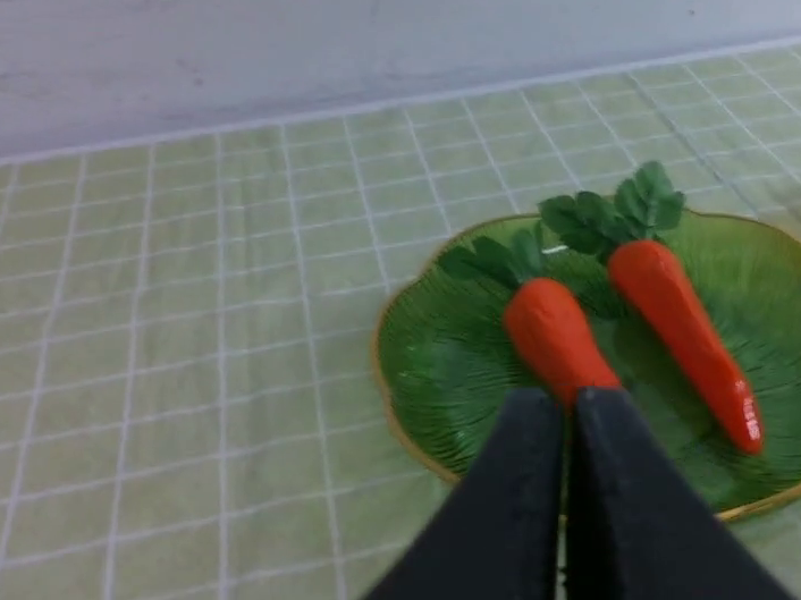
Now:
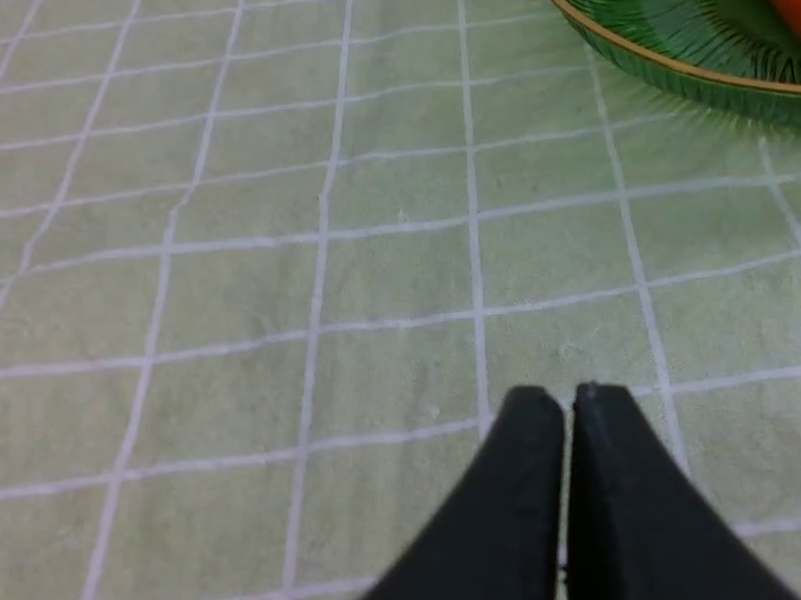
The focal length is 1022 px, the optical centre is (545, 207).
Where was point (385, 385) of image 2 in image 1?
out of view
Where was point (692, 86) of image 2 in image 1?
hidden
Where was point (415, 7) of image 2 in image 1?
[281, 415]
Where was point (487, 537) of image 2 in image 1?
on the gripper
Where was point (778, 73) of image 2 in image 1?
hidden
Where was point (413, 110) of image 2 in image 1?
[287, 524]
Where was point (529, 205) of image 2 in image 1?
out of view
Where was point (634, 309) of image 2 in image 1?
out of view
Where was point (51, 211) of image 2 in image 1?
out of view
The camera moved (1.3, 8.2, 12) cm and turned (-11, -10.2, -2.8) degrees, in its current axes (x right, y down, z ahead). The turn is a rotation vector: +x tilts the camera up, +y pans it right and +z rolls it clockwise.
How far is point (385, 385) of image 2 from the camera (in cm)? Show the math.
Match in image 1: out of view, so can't triangulate
Depth by eye ≈ 28.0 cm
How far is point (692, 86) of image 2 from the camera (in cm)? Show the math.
Match in image 1: hidden, so can't triangulate
Depth by eye ≈ 32.8 cm
